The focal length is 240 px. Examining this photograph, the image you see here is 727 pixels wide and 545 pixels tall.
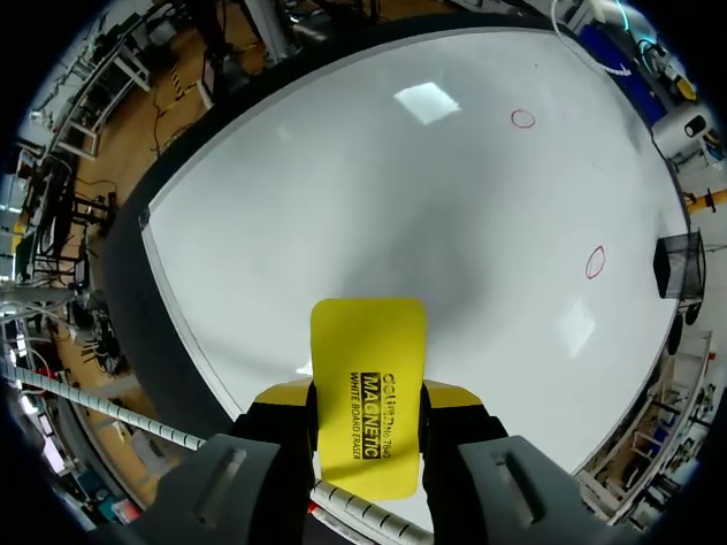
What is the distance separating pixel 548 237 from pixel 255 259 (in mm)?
237

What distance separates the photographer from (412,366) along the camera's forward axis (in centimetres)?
9.0

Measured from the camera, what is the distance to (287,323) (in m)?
0.166

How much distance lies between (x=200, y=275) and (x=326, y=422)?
15.9cm

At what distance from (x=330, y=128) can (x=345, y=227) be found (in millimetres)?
88

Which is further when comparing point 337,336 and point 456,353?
point 456,353

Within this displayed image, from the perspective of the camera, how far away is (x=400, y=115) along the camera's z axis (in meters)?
0.170

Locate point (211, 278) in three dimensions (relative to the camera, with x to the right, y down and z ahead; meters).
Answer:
(-0.124, 0.004, 0.170)

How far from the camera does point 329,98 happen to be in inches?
6.86

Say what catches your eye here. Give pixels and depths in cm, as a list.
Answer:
- yellow eraser (368, 393): 8.7 cm

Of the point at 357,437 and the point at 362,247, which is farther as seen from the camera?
the point at 362,247

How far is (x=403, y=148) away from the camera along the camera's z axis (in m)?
0.169

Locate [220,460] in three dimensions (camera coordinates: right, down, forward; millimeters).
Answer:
(-38, 48, 40)

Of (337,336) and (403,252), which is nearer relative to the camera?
(337,336)

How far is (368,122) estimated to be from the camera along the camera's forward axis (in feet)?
0.561

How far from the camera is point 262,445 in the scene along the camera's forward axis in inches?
1.99

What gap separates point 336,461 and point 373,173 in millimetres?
180

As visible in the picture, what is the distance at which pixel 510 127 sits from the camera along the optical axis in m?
0.166
